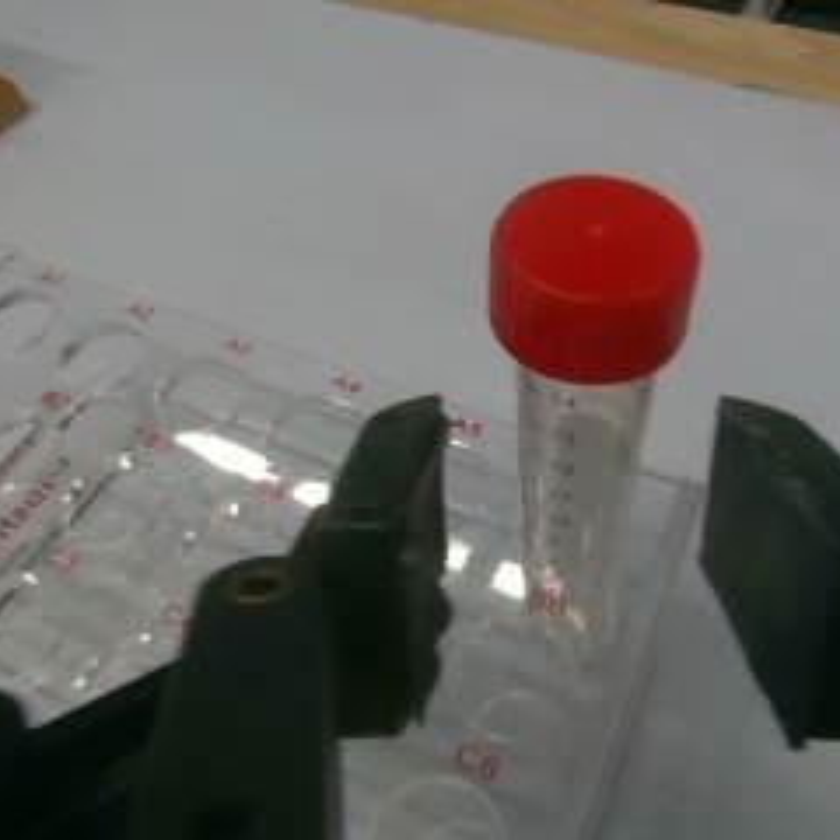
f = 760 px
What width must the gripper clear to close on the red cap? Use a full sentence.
Width-wise, the red cap comes in at 0.019 m.
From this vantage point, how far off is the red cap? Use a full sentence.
In camera coordinates, the red cap has a depth of 0.073 m.
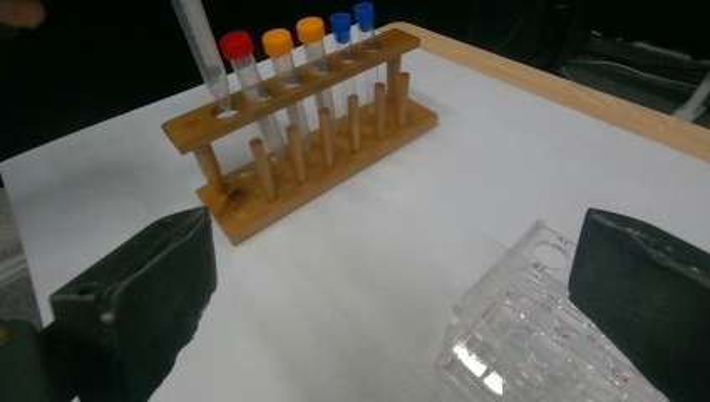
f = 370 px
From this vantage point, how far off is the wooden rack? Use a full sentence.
In camera coordinates, the wooden rack has a depth of 0.307 m.
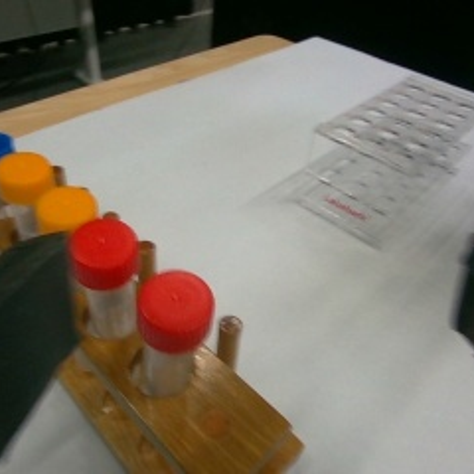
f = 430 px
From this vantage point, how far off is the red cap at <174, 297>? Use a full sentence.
In camera coordinates, the red cap at <174, 297> has a depth of 0.120 m.
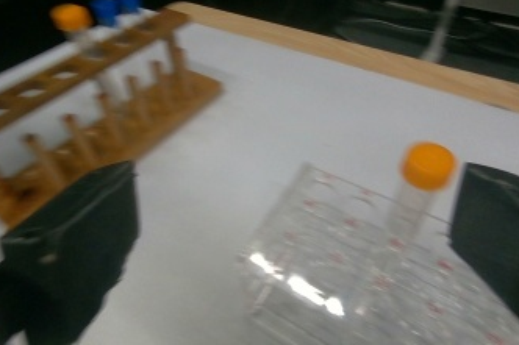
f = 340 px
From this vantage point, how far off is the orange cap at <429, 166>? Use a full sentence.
In camera coordinates, the orange cap at <429, 166> has a depth of 0.144 m.
